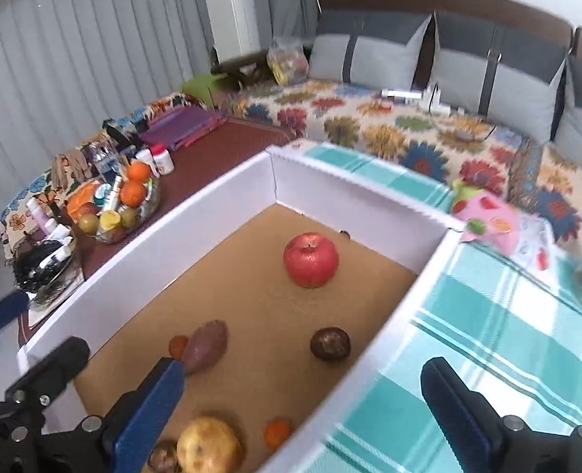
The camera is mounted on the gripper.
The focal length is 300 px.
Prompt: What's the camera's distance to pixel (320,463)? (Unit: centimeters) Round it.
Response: Roughly 23 centimeters

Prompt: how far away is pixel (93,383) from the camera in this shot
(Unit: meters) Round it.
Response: Roughly 0.30 meters

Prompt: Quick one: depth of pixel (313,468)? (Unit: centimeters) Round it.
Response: Roughly 22 centimeters

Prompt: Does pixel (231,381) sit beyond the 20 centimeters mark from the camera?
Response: Yes

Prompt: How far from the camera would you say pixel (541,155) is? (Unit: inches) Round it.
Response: Roughly 29 inches

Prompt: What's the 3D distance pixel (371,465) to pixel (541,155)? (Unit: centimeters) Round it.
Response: Roughly 108 centimeters

